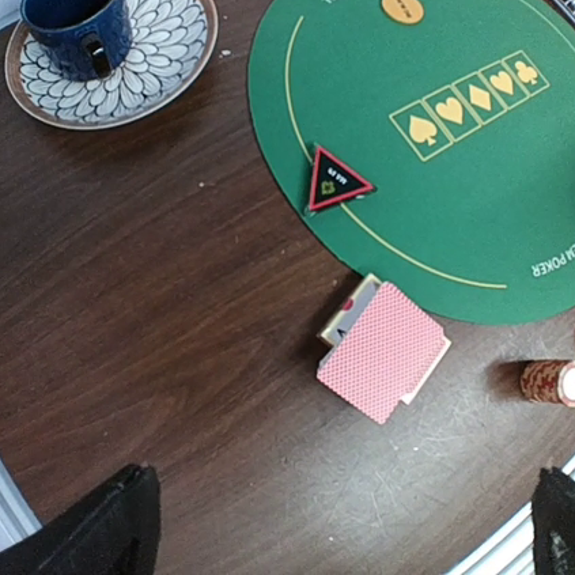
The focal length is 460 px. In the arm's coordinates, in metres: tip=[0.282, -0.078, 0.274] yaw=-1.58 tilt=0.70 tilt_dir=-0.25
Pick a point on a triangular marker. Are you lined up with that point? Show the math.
Triangular marker: at (336, 184)
Where the gripper would land if lowered straight down: (275, 411)
Offset right in the image ≈ 0.044 m
Offset up in the image ≈ 0.188 m
Image right, in the arm's axes = (cos(yaw), sin(yaw)) = (cos(-1.58), sin(-1.58)) = (-0.009, -1.000)
Image up, in the arm's axes = (-sin(yaw), cos(yaw)) = (1.000, -0.009)
Move = offset right * image right + offset up * image up = 0.044 * (-0.009, -1.000) + 0.188 * (1.000, -0.009) = (0.188, -0.046) m
Goal = tip + move = (0.282, -0.078) + (0.188, -0.046) = (0.470, -0.124) m
Distance to move = sqrt(0.188^2 + (-0.046)^2) = 0.194 m
Lined up (within 0.02 m)? 0.194 >= 0.02, so no
